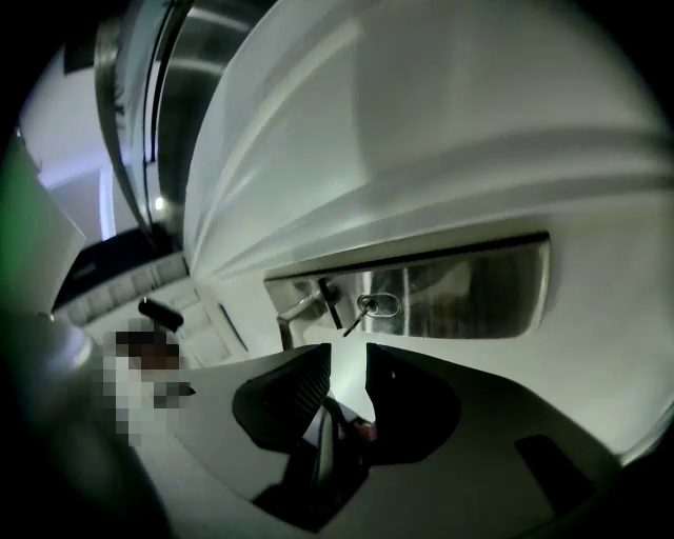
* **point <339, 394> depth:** 290 millimeters
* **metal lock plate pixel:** <463, 287>
